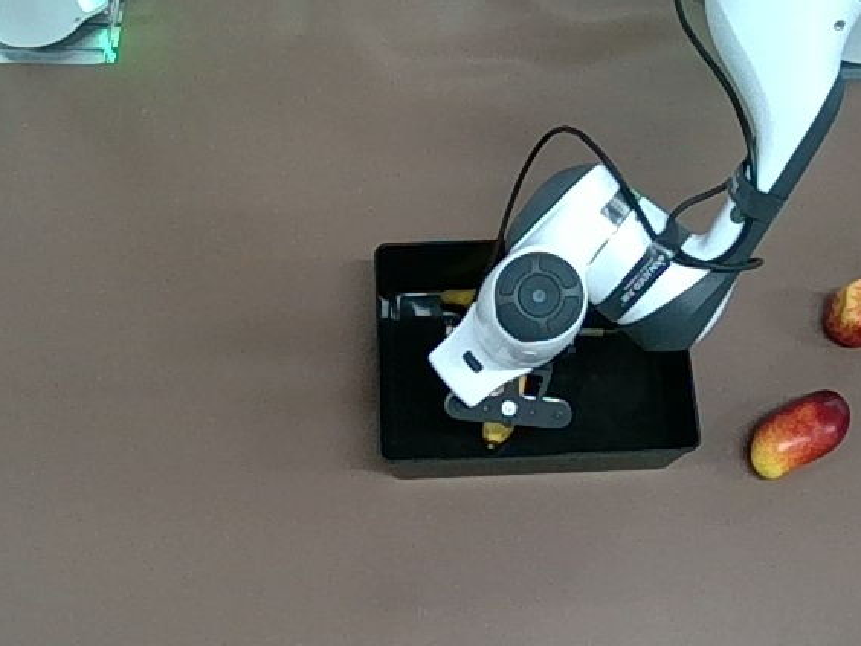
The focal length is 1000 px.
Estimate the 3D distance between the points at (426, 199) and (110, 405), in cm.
43.8
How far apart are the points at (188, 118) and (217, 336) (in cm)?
29.7
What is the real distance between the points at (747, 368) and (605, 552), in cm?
27.0
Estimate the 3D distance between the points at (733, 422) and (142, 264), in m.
0.70
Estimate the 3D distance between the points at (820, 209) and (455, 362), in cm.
55.6
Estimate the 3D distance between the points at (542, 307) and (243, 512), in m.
0.46
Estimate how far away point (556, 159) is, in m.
1.21
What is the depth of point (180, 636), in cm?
103.1
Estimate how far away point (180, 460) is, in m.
1.09
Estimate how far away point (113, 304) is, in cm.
115.1
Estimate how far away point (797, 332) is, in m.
1.14
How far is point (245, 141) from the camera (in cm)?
121.9
